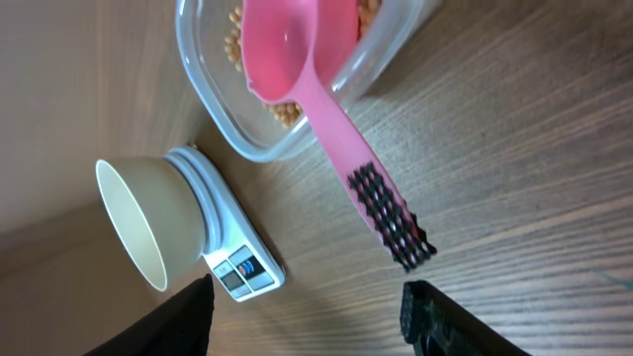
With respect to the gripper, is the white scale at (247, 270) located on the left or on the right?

left

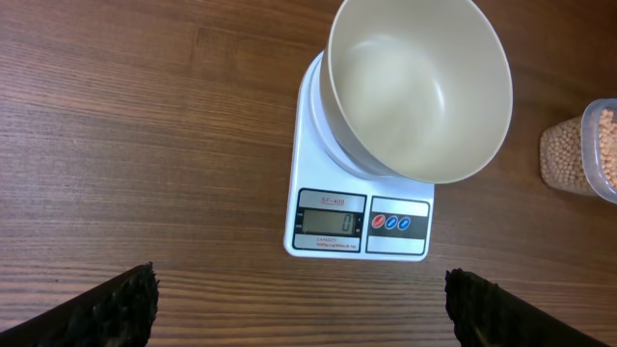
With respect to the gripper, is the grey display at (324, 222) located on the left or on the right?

right

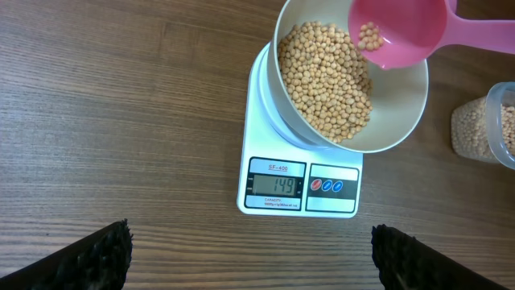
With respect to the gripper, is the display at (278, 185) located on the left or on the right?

right

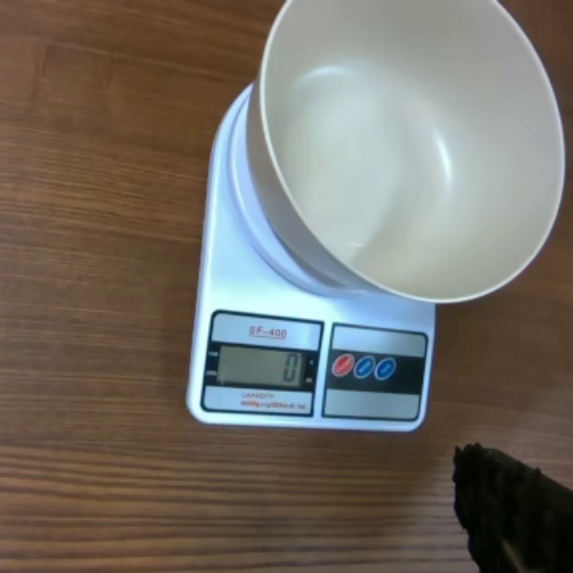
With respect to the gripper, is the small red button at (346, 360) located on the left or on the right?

right

